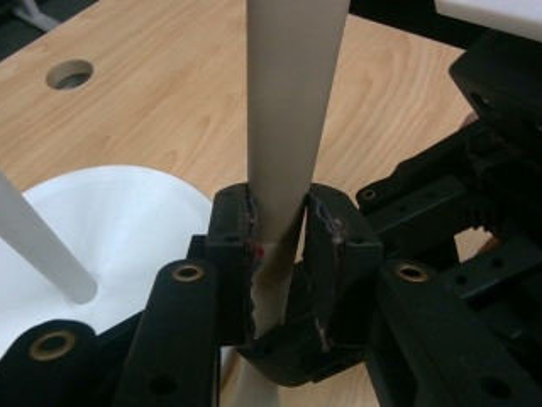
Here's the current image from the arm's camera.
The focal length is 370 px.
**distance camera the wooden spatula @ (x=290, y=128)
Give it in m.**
0.082

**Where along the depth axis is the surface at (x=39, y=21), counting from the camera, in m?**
1.302

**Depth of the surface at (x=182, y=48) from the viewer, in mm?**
399

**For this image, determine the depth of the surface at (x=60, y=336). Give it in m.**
0.055

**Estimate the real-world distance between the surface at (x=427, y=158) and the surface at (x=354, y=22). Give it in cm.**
34.4

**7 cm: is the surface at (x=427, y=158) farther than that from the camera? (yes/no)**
yes

